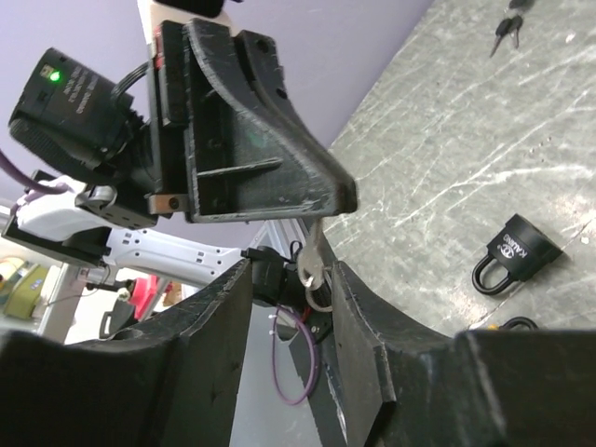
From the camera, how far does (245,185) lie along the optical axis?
173 millimetres

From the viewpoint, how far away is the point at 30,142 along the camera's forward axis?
0.707 ft

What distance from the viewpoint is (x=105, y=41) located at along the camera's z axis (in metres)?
0.604

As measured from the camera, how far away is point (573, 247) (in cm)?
35.1

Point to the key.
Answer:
(314, 256)

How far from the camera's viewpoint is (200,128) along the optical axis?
0.180 meters

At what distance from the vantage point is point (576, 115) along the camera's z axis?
39.5 centimetres

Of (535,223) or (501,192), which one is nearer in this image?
(535,223)

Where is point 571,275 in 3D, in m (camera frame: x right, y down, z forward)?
(0.253, 0.051, 0.344)

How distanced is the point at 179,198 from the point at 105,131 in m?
0.086

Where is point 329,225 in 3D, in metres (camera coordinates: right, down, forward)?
(0.046, 0.008, 0.697)

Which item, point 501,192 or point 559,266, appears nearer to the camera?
point 559,266

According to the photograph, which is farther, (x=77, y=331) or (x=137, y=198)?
(x=77, y=331)

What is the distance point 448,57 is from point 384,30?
0.191 meters

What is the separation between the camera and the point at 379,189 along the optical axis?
24.21 inches

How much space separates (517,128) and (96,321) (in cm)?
260.4

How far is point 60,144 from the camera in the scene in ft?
0.725

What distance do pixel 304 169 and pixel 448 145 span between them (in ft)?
1.457
